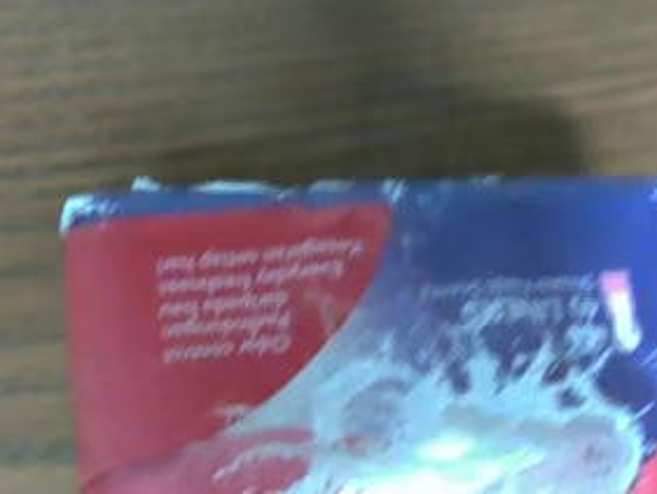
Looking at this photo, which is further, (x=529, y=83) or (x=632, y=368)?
(x=529, y=83)

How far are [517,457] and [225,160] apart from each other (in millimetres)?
113

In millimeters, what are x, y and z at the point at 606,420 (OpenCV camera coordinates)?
(53, 33, 137)

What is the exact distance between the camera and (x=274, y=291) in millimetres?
143

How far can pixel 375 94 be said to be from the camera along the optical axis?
0.702 ft

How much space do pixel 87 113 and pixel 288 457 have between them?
11.6 centimetres

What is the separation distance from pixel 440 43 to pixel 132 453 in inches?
5.55

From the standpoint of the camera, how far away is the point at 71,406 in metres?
0.19

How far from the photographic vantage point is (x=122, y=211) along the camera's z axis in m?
0.15

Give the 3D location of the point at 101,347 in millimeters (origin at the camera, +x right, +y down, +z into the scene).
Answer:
(-40, 18, 143)

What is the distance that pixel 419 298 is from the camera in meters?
0.14

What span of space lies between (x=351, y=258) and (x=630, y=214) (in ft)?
0.20

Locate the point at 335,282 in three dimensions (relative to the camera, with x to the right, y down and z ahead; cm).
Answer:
(0.2, 0.7, 14.3)

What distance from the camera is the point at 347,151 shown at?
0.689 feet

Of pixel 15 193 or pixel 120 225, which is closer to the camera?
pixel 120 225

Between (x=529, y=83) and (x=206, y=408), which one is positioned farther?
(x=529, y=83)

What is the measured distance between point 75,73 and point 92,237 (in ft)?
0.26

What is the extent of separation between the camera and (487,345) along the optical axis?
139 millimetres

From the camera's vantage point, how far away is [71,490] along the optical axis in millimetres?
187

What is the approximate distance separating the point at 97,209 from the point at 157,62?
7.5cm

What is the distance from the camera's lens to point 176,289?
0.471 ft
